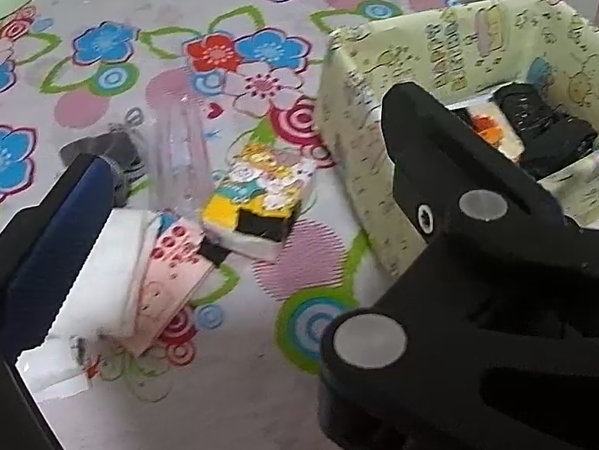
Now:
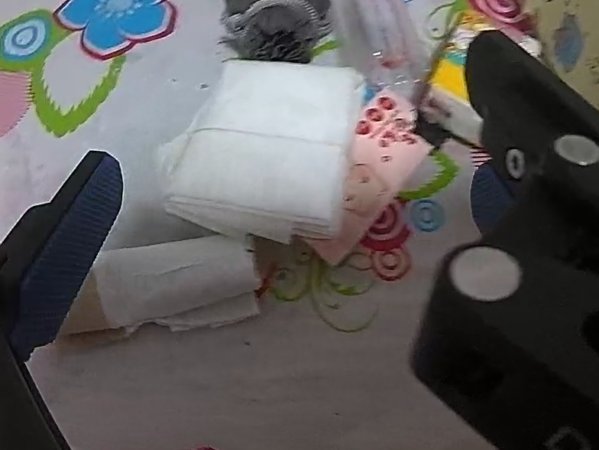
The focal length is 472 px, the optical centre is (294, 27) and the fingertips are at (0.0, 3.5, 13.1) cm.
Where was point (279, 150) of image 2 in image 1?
[86, 278]
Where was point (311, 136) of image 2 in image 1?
[109, 266]
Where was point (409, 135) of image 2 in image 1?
[193, 256]
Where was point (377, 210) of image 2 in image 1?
[167, 315]
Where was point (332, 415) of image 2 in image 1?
out of view
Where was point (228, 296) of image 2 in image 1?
[66, 379]
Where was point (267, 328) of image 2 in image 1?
[95, 399]
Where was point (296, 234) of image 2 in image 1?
[103, 335]
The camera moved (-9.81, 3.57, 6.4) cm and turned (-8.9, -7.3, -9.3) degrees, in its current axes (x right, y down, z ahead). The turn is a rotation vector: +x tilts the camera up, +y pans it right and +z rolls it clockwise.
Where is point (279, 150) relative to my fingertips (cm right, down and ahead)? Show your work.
Match in image 1: (86, 278)
Lens distortion: too large to triangulate
Estimated depth ≈ 18.2 cm
Right of the camera = (x - centre x) × depth / focal length = (279 - 294) × 18.2 / 472 = -0.6 cm
Down from the camera = (y - centre y) × depth / focal length = (150 - 27) × 18.2 / 472 = 4.7 cm
From the fingertips = (right, down, depth) - fingertips = (-0.6, 4.7, 18.2) - (0.0, 3.5, 13.1) = (-0.6, 1.2, 5.1) cm
Between the fingers? no
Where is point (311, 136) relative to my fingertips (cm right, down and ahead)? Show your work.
Match in image 1: (109, 266)
Lens distortion: too large to triangulate
Estimated depth ≈ 18.8 cm
Right of the camera = (x - centre x) × depth / focal length = (311 - 294) × 18.8 / 472 = 0.7 cm
Down from the camera = (y - centre y) × depth / focal length = (136 - 27) × 18.8 / 472 = 4.3 cm
From the fingertips = (right, down, depth) - fingertips = (0.7, 4.3, 18.8) - (0.0, 3.5, 13.1) = (0.7, 0.8, 5.7) cm
Between the fingers? no
